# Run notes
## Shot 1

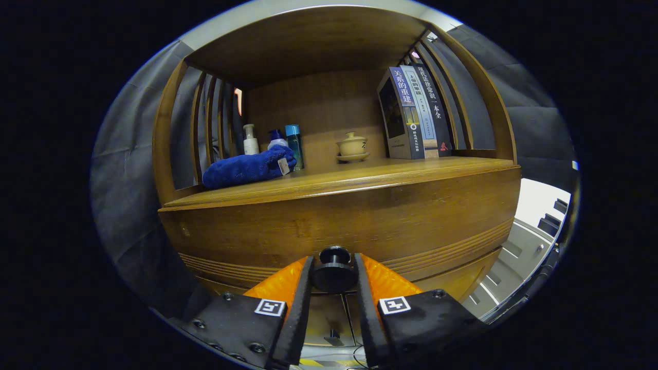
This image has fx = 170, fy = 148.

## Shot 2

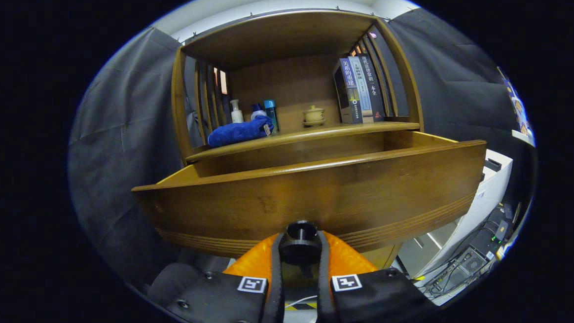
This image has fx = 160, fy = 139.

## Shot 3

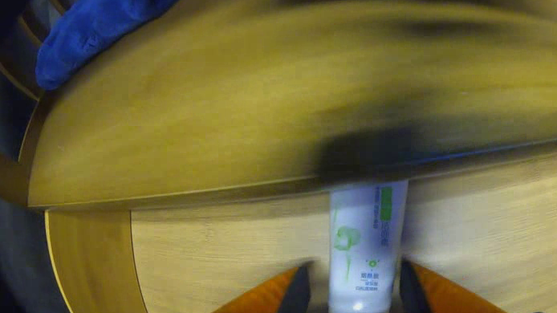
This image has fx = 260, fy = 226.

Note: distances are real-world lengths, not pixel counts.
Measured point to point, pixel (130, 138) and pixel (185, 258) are 16.6 cm apart.
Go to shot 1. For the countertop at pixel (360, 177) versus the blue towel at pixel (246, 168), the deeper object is the blue towel.
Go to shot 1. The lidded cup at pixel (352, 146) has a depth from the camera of 40.5 cm.
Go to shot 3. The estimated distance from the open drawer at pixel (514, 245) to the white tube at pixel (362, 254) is 12.1 cm.
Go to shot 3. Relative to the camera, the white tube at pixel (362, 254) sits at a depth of 11.7 cm.
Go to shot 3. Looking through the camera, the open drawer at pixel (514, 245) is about 11.7 cm away.
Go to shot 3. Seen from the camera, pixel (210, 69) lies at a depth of 7.7 cm.
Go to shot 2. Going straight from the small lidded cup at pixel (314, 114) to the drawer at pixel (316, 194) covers 46.8 cm.
